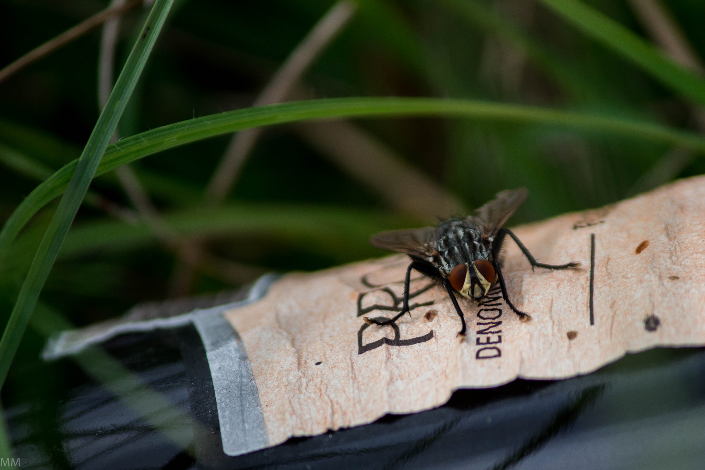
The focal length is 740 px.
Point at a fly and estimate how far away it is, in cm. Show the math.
Pixel: (461, 253)
Edges: (362, 318), (580, 263)
Apparent size = √((580 − 362)² + (318 − 263)²) = 225 px
Real size ≈ 1.6 cm
Depth = focal length × real size / apparent size = 740 × 1.6 / 225 = 5.3 cm
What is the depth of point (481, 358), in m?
0.042
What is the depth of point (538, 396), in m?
0.041
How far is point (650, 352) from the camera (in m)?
0.040
